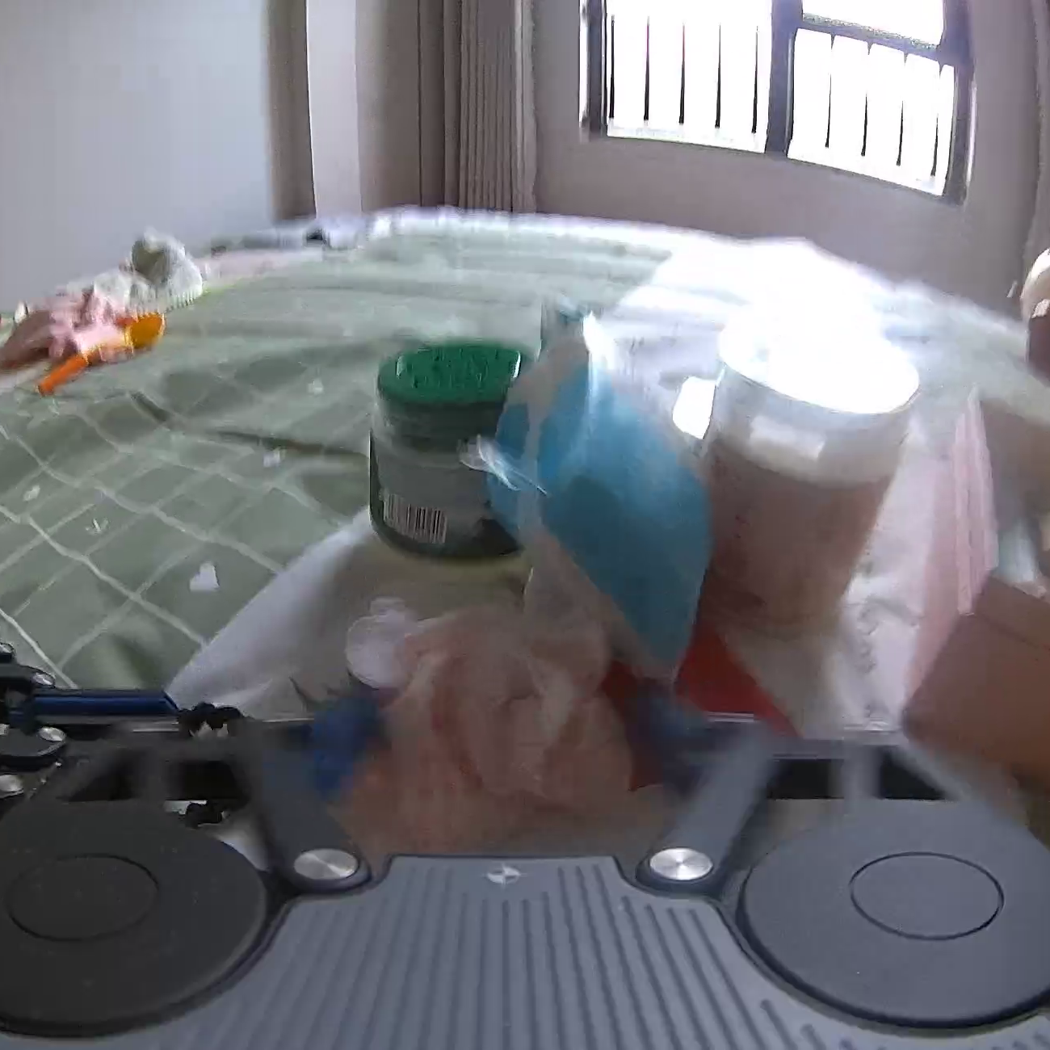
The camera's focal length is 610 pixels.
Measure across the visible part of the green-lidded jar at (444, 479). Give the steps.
Physical span: about 8.9 cm
Edge pixels: (440, 556), (453, 341)
Apparent span = sqrt((453 - 440)^2 + (556 - 341)^2) = 215 px
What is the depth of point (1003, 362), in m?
0.552
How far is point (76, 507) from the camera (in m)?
0.274
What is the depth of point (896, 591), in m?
0.224
